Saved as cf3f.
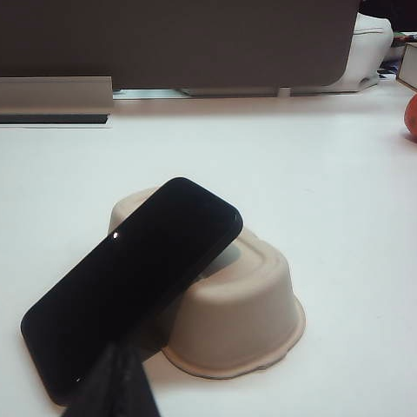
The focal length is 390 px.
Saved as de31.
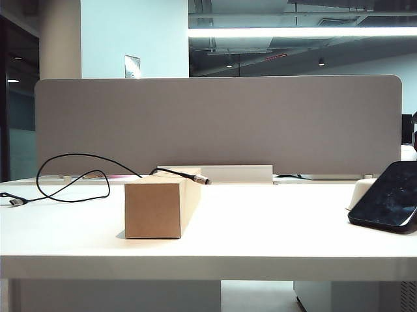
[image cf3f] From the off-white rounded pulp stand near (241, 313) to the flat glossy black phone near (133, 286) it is 7.0 centimeters.
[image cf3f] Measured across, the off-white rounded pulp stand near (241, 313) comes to 9.6 centimeters.
